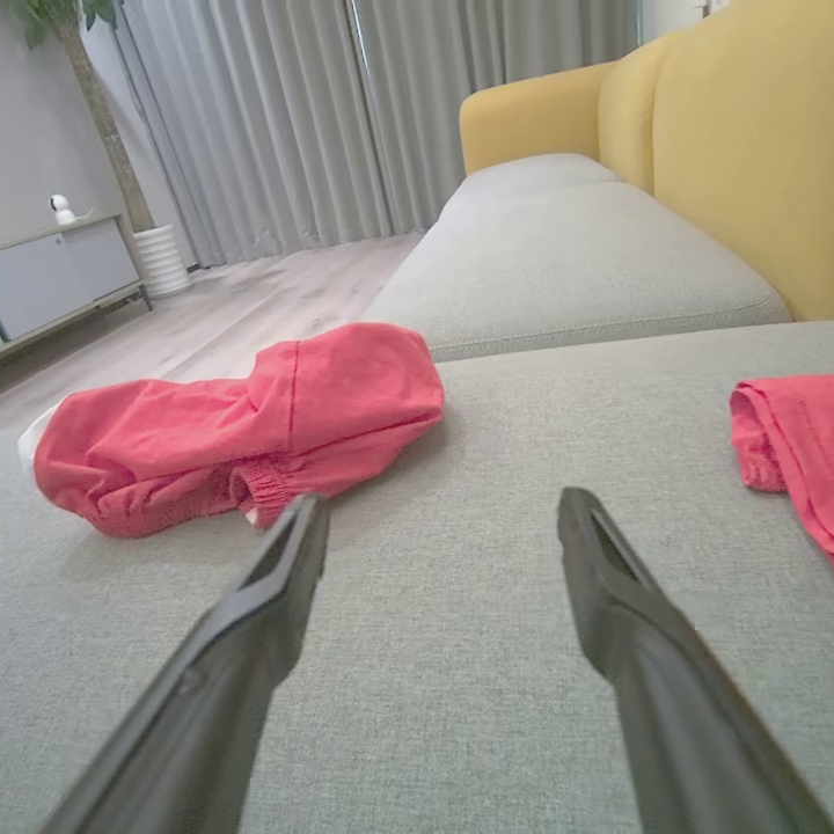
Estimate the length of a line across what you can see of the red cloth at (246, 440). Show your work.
Real span: about 23.8 cm
Opposite edges: (42, 492), (442, 392)
Apparent span = sqrt((442 - 42)^2 + (492 - 392)^2) = 412 px
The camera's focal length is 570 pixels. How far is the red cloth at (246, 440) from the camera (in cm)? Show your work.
Depth = focal length * real span / apparent span = 570 * 23.8 / 412 = 32.9 cm
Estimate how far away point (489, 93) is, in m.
2.635
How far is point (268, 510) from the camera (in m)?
0.298
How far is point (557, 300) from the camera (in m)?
0.688
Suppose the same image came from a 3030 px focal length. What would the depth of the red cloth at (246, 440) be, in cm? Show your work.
Depth = focal length * real span / apparent span = 3030 * 23.8 / 412 = 175.0 cm
